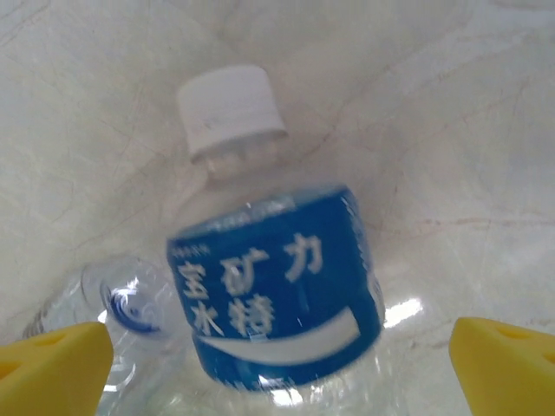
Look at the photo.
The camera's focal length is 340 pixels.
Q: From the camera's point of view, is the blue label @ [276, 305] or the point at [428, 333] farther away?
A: the point at [428, 333]
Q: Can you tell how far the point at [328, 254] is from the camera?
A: roughly 9.5 cm
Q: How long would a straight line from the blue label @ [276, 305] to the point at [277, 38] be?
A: roughly 10.2 cm
